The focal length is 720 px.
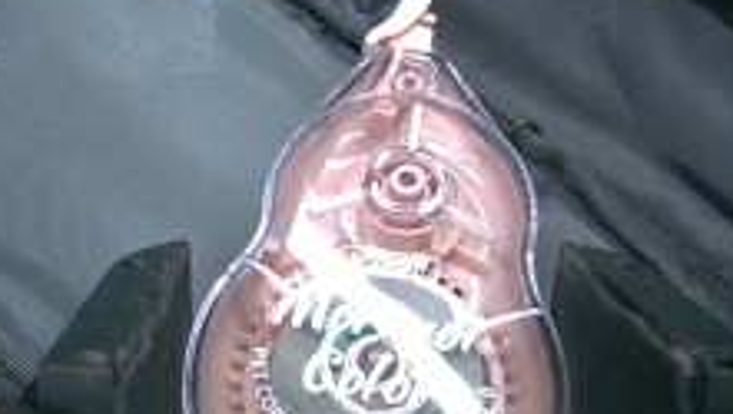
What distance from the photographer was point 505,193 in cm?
9.6

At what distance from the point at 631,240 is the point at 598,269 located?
0.04 m

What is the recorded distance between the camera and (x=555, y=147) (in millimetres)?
134

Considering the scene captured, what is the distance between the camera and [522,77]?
0.450 feet

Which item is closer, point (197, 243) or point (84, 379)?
point (84, 379)

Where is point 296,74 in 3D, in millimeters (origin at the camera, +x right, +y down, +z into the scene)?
(-14, -26, 144)

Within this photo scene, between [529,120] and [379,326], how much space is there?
6.6 cm

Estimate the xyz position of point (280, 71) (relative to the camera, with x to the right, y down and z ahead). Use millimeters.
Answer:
(-17, -27, 144)

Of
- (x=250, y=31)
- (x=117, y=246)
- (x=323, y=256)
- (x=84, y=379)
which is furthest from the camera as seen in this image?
(x=250, y=31)

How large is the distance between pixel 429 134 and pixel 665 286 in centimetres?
3.4

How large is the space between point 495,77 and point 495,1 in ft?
0.04

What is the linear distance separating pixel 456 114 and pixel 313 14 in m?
0.06

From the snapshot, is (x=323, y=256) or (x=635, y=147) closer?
(x=323, y=256)

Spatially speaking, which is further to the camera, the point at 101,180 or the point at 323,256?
the point at 101,180

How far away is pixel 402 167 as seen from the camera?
0.302 feet

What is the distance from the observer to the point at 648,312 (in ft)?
0.26

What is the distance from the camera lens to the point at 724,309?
0.12 meters

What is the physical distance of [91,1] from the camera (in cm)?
14.8

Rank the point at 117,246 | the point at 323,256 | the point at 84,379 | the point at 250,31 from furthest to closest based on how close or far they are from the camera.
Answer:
the point at 250,31 > the point at 117,246 > the point at 323,256 > the point at 84,379

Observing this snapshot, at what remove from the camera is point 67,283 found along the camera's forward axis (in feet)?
0.39

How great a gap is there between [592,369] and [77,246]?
0.285ft

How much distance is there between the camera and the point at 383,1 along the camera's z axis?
0.14 m

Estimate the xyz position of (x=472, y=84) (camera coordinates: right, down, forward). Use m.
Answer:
(0.020, -0.023, 0.139)
